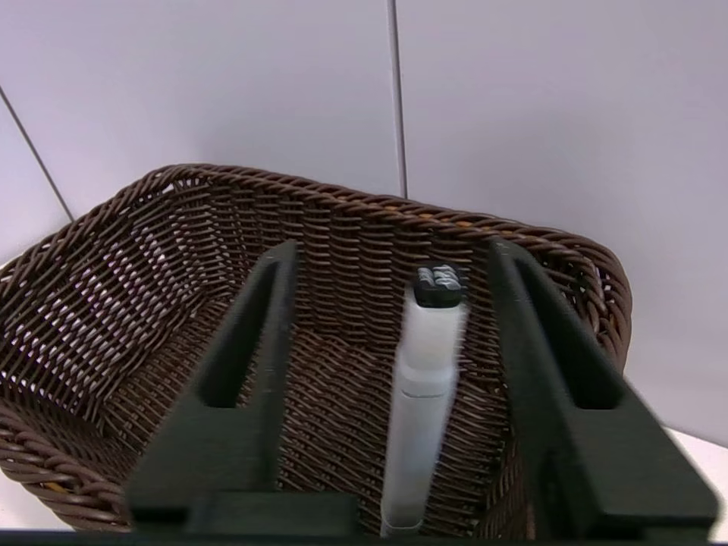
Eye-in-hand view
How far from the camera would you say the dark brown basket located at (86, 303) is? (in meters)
I'd estimate 0.303 m.
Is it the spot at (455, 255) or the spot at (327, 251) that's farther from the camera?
I think the spot at (327, 251).
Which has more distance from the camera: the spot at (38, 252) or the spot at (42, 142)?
Looks like the spot at (42, 142).
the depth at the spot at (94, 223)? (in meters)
0.304 m from the camera.
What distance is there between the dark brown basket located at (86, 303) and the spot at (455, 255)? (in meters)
Looks like 0.228 m.
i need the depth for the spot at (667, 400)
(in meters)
Maybe 0.271 m.
